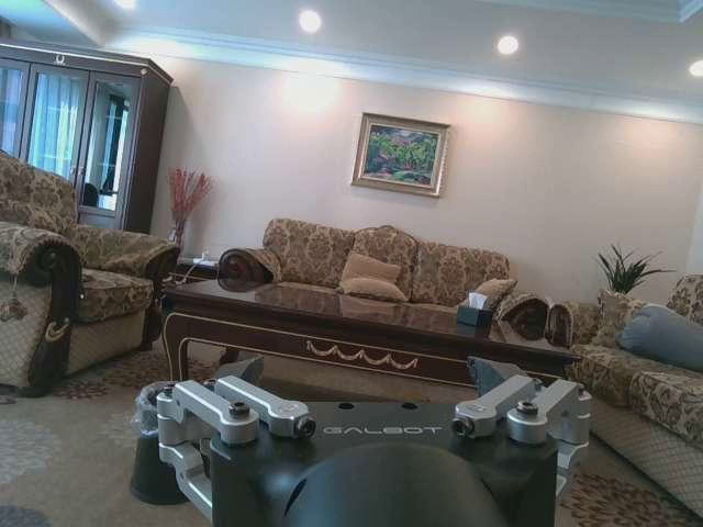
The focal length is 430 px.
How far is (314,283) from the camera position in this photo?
3558 millimetres

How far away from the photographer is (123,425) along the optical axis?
1.625m

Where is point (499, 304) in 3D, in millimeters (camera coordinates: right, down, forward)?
(1088, 271, 3052)

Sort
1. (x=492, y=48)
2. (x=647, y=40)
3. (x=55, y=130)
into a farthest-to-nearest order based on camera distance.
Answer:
(x=55, y=130) → (x=492, y=48) → (x=647, y=40)

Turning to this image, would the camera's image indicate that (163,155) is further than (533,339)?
Yes

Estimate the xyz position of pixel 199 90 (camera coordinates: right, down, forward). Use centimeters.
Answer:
(-137.3, -165.1, 400.2)

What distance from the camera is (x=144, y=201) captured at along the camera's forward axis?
3.885 m

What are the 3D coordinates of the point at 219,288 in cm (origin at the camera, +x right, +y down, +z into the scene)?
(-60.2, 10.2, 203.9)

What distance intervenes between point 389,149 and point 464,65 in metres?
0.980

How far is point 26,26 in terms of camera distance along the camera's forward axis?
152.22 inches

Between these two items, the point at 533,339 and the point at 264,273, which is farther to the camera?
the point at 264,273

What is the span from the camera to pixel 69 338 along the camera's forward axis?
6.108ft

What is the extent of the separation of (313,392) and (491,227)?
2365 millimetres

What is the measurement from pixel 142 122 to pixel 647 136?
14.429 feet

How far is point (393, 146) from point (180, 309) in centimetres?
267.9

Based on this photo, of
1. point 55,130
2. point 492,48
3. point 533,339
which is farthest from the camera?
point 55,130

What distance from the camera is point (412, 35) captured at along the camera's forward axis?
11.306 ft

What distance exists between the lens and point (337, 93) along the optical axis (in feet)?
12.853

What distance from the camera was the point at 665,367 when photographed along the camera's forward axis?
2014 millimetres

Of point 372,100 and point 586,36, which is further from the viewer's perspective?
point 372,100

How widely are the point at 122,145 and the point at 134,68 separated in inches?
25.37

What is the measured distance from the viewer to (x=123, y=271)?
2.409 metres

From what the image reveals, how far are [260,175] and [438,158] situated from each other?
1628 millimetres
